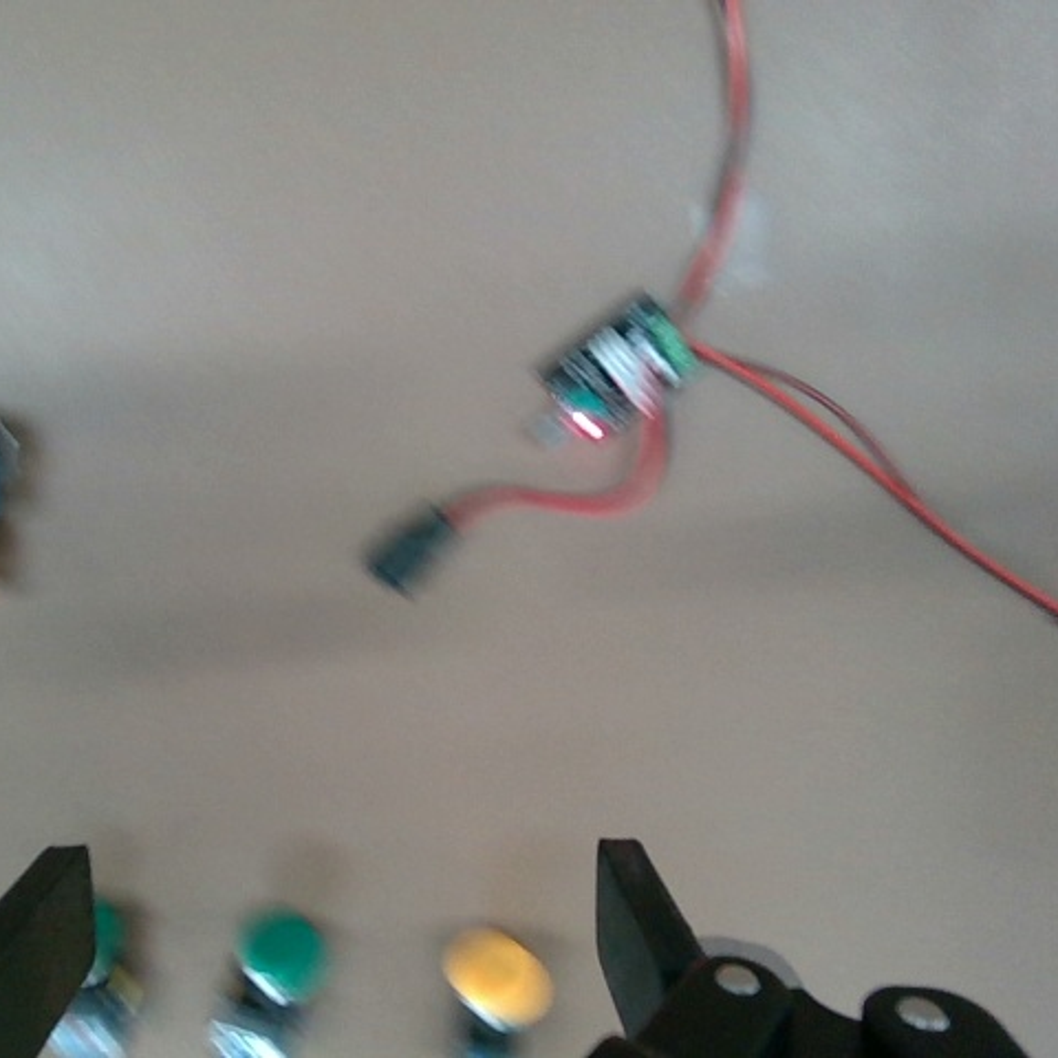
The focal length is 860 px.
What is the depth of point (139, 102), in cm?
31.1
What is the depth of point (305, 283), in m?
0.326
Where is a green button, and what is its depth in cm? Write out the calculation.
Pixel: (281, 948)
Opposite edges: (251, 920), (318, 987)
Size in pixels = sqrt((318 - 251)**2 + (987 - 920)**2) = 95 px
Actual size ~ 4.4 cm
Distance = focal length * actual size / size in pixels = 860 * 4.4 / 95 = 39.8 cm
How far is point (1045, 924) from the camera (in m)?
0.382
